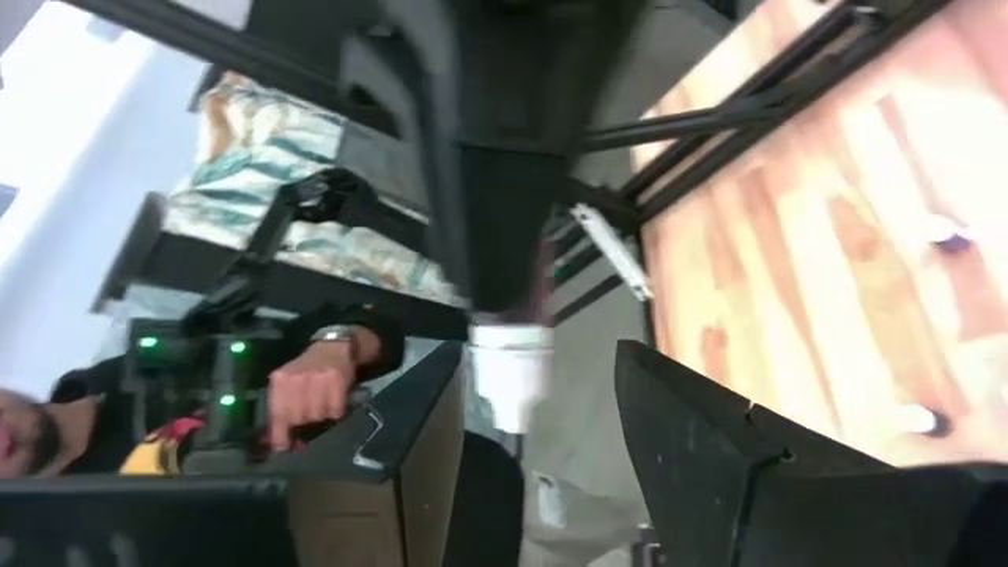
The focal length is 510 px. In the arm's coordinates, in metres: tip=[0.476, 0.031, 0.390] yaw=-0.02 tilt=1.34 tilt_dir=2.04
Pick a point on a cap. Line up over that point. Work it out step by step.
Cap: pixel (507, 370)
Where the gripper would land: (550, 366)
Gap right in the image ≈ -0.007 m
Gap up in the image ≈ 0.001 m
Image right, in the arm's axes = (cos(yaw), sin(yaw)) = (cos(-0.02), sin(-0.02)) = (1.000, -0.020)
Image up, in the arm's axes = (-sin(yaw), cos(yaw)) = (0.020, 1.000)
Move = gap right × image right + gap up × image up = -0.007 × (1.000, -0.020) + 0.001 × (0.020, 1.000) = (-0.007, 0.001) m
Target = tip + move = (0.476, 0.031) + (-0.007, 0.001) = (0.469, 0.032) m
Length of the move = √((-0.007)² + 0.001²) = 0.007 m
Lined up before the move (within 0.02 m)? 0.007 < 0.02, so yes
